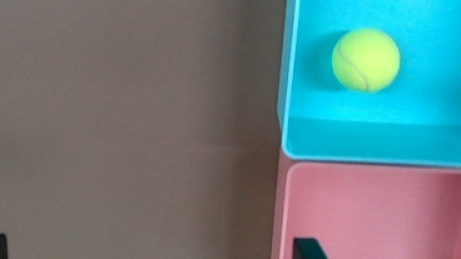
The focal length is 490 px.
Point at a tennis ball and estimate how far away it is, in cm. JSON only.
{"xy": [365, 54], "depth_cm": 47.0}
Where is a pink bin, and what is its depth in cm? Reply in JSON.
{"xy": [429, 239], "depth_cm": 57.2}
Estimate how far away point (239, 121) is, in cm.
55.2
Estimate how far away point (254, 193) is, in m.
0.569
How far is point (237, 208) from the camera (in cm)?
57.3
